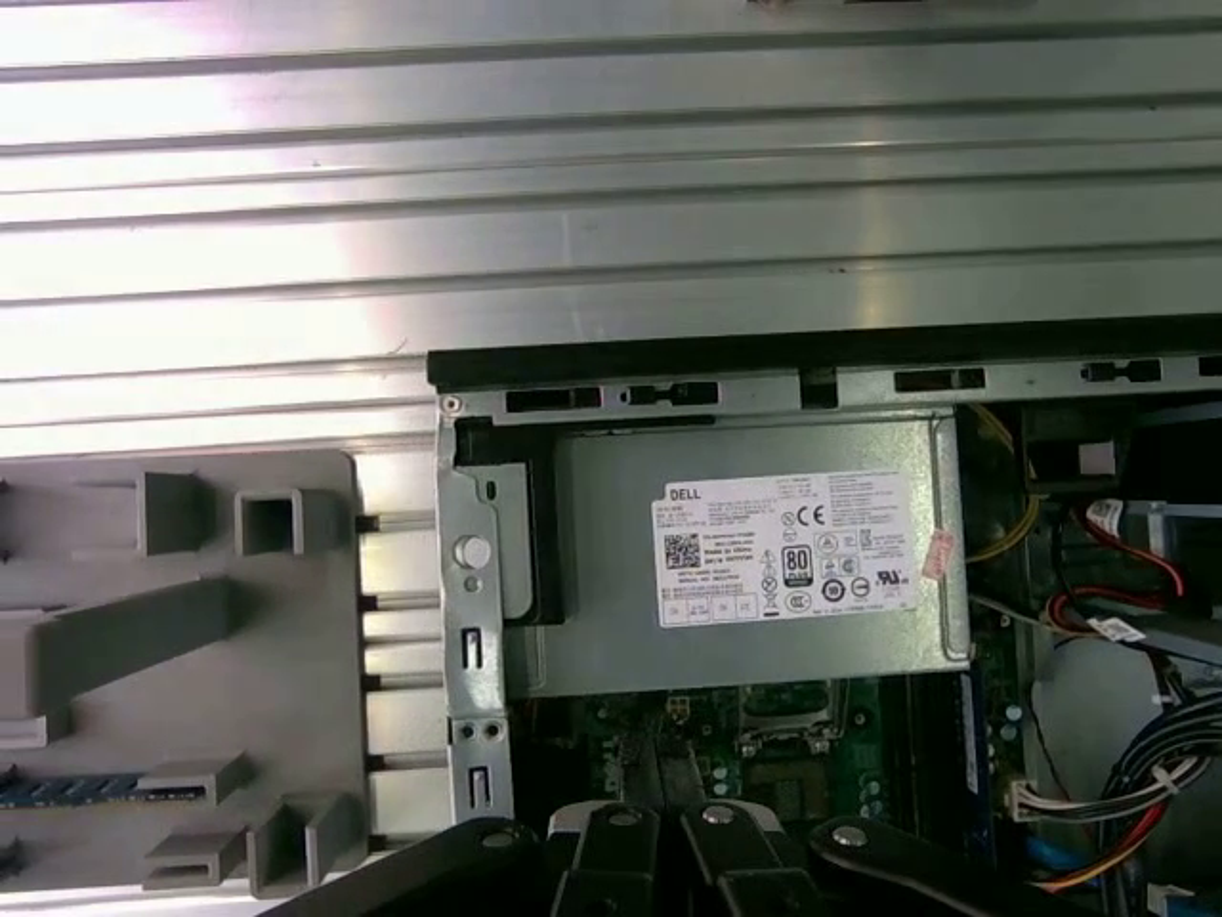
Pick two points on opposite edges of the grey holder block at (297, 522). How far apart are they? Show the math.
Physical size ≈ 4.6 cm
Opposite edges: (235, 522), (337, 522)
Size in the image = 337 − 235 = 102 px
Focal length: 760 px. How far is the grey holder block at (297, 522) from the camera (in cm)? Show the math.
Distance = focal length × physical size / size in the image = 760 × 4.6 / 102 = 34.3 cm
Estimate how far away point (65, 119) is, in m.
0.385
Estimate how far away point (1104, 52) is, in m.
0.394
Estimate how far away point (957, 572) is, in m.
0.226
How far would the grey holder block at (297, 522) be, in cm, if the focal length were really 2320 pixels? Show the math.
Distance = focal length × physical size / size in the image = 2320 × 4.6 / 102 = 104.6 cm
